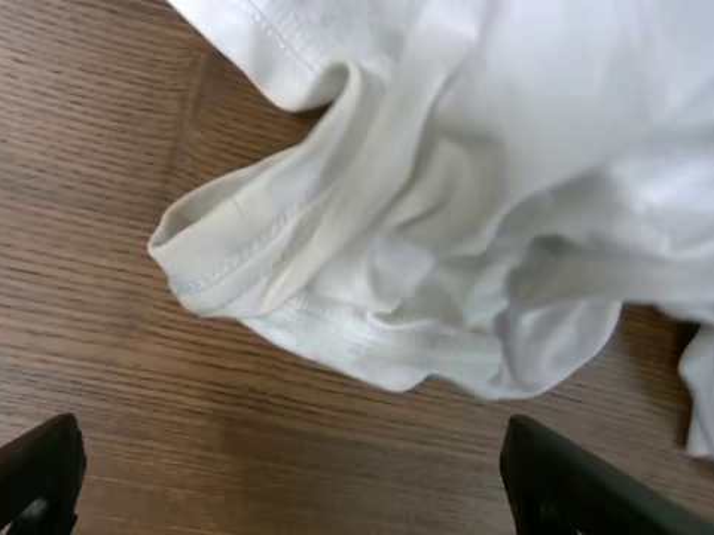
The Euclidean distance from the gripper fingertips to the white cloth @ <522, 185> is 3.8 in.
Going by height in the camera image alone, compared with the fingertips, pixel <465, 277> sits higher.
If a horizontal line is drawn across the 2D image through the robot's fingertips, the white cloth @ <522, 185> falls above it.
